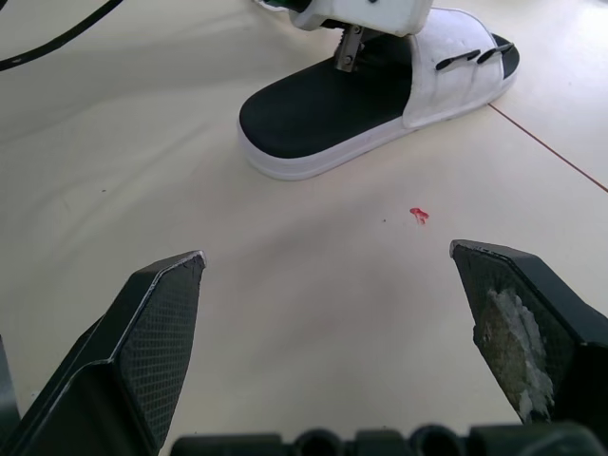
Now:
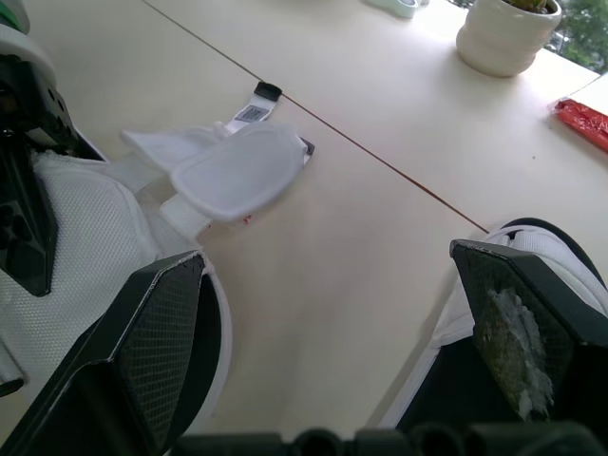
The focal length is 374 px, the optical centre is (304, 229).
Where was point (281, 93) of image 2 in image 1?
hidden
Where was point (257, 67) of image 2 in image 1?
hidden
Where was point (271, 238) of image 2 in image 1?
hidden
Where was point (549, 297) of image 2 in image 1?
on the gripper
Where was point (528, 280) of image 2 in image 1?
on the gripper
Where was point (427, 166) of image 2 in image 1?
out of view
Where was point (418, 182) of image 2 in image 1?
out of view
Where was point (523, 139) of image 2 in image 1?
out of view
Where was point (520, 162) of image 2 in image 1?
out of view
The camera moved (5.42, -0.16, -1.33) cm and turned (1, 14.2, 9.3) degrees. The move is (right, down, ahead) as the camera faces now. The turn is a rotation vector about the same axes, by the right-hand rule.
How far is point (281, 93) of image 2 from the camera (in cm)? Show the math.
In image 1: hidden, so can't triangulate
Depth by eye ≈ 34.3 cm
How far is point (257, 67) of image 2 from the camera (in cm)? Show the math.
In image 1: hidden, so can't triangulate
Depth by eye ≈ 36.2 cm
